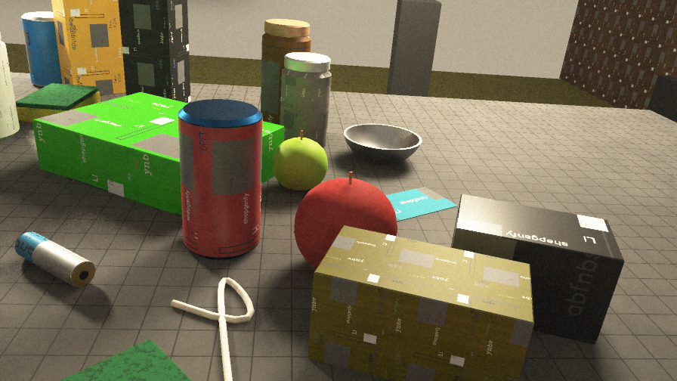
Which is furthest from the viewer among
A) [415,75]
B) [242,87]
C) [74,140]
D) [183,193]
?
[415,75]

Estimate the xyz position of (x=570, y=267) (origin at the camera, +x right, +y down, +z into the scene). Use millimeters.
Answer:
(160, 53, 374)

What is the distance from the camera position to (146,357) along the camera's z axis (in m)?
0.31

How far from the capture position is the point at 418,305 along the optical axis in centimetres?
31.5

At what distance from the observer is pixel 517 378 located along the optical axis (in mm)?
315

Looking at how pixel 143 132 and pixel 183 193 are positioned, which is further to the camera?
pixel 143 132

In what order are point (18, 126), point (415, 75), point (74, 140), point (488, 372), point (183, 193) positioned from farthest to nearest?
1. point (415, 75)
2. point (18, 126)
3. point (74, 140)
4. point (183, 193)
5. point (488, 372)

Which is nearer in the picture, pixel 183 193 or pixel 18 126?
pixel 183 193

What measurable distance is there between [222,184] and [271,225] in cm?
10.5

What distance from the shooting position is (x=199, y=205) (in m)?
0.43

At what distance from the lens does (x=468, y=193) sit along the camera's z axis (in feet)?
2.05

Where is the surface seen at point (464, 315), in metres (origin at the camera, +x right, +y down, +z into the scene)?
(0.072, 0.071, 0.309)

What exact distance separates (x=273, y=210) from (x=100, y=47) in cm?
47.9

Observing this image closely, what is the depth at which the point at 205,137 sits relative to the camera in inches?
15.96

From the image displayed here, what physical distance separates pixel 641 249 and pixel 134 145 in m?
0.51

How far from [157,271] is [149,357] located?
0.14 meters

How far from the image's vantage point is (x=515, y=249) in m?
0.38

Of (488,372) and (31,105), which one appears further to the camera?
(31,105)

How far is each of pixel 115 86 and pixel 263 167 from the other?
41.3 centimetres

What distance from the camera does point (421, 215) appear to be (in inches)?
22.06

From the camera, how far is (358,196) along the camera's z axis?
16.26 inches

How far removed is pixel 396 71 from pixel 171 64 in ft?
4.07

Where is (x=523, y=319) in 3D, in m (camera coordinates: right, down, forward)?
(0.103, 0.072, 0.301)
